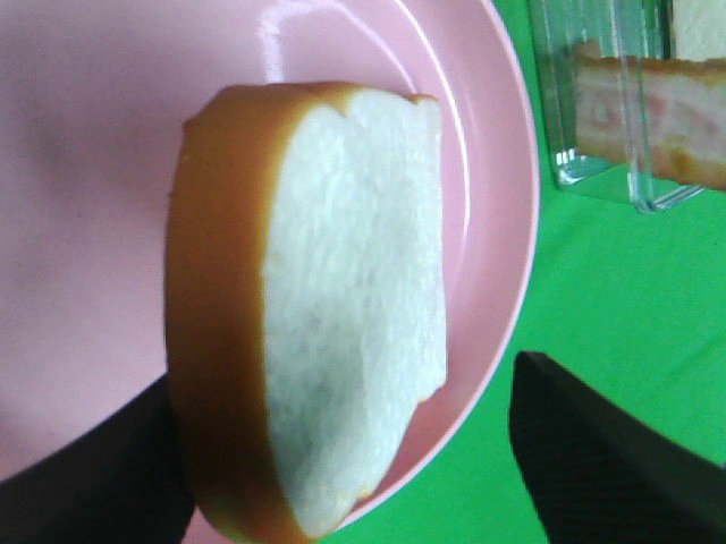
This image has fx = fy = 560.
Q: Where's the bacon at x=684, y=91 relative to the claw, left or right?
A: My answer: right.
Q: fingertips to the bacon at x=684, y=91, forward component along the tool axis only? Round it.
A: 10 cm along the approach axis.
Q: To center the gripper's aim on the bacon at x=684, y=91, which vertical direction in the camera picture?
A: Up, in the camera frame.
